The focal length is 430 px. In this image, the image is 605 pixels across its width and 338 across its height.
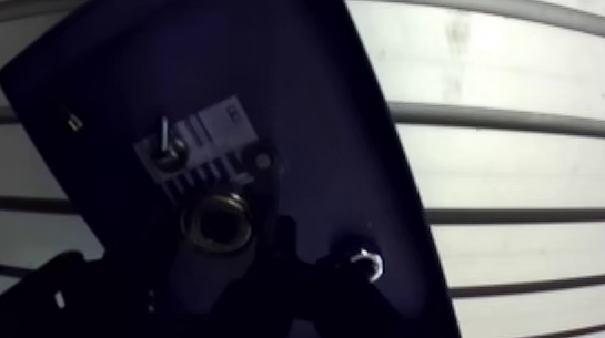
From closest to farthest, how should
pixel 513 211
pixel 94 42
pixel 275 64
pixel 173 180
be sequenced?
pixel 94 42 → pixel 275 64 → pixel 173 180 → pixel 513 211

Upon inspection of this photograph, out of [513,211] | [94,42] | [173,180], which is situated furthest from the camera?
[513,211]

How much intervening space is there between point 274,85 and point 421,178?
76 millimetres

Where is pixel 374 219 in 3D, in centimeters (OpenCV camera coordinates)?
(3.2, 2.2, 18.5)

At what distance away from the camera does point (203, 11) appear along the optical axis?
14.6 centimetres

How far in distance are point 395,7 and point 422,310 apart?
0.493ft

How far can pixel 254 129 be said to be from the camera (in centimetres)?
16.6

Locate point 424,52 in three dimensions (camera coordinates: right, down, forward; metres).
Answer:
(0.048, -0.046, 0.159)

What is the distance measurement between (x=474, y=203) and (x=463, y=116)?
0.140 feet

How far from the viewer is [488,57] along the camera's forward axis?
15.9cm

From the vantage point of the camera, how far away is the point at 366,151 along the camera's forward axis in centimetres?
17.1

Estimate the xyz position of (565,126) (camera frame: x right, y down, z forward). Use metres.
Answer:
(0.127, -0.021, 0.177)

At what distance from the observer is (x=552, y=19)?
155 millimetres

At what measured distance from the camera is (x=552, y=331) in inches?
9.28

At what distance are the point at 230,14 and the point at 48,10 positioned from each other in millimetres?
85

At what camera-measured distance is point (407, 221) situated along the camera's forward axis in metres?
0.183

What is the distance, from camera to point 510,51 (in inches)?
6.22

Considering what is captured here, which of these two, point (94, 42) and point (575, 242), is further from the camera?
point (575, 242)

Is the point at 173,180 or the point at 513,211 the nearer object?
the point at 173,180

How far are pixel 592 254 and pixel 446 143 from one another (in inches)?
5.12

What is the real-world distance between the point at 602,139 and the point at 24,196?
29.7 cm

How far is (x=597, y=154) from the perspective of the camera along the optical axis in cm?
17.9
